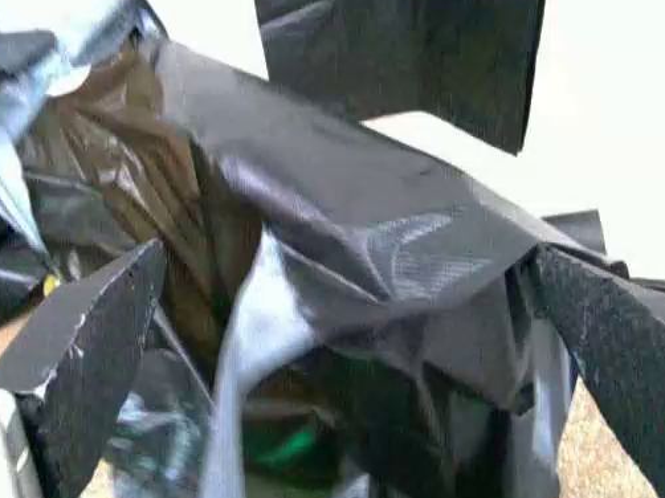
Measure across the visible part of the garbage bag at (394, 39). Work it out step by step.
Actual size ≈ 26.3 cm
Edges: (262, 39), (538, 39)
Size in pixels = 538 - 262 = 276 px
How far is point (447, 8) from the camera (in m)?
0.42
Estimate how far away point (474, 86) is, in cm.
43.2
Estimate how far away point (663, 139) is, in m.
0.43
